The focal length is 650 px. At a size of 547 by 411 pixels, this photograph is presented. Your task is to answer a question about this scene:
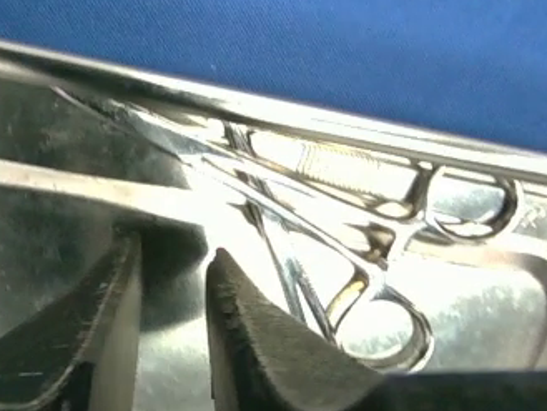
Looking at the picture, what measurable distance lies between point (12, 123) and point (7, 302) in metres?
0.043

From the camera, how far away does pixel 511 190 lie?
0.172 meters

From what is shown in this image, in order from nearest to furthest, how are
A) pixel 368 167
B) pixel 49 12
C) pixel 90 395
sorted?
pixel 90 395 → pixel 49 12 → pixel 368 167

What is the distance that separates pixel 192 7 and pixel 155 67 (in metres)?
0.015

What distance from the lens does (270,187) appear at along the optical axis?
15.7 cm

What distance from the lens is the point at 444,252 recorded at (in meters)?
0.175

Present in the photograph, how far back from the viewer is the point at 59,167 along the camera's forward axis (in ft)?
0.466

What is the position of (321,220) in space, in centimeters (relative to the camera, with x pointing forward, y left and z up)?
(16.4, -1.1, -0.4)

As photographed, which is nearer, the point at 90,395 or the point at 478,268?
the point at 90,395

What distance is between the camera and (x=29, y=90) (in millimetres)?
134

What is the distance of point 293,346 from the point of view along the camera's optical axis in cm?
8.9

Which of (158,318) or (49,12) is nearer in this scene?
(49,12)

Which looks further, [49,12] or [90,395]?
[49,12]

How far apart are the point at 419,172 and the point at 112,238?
0.076 meters

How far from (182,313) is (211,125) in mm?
49

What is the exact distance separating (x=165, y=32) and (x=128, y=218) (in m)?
0.044

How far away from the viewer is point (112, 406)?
0.102m

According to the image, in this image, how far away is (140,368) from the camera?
165 mm

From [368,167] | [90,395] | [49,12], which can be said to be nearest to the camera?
[90,395]

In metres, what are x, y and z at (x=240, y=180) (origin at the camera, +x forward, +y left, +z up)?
(0.154, 0.008, 0.006)

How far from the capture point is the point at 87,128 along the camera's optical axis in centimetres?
14.1

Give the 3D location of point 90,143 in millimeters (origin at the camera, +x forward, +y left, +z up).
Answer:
(142, 41, 14)

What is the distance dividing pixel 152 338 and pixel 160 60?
0.069 m
